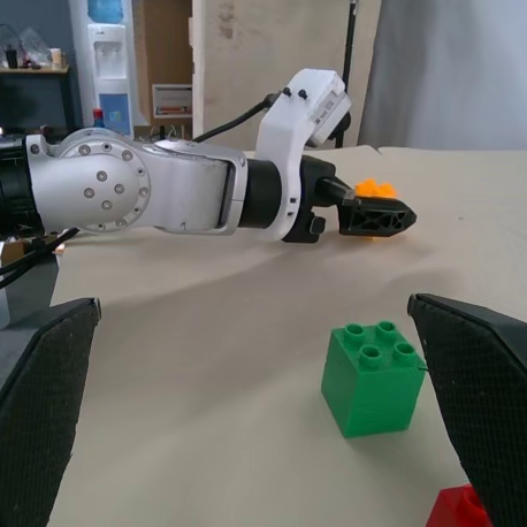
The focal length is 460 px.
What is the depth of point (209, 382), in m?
0.233
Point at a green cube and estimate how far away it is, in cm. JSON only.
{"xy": [372, 377], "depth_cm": 18.7}
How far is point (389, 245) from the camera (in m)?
0.387
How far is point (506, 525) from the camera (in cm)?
7.0
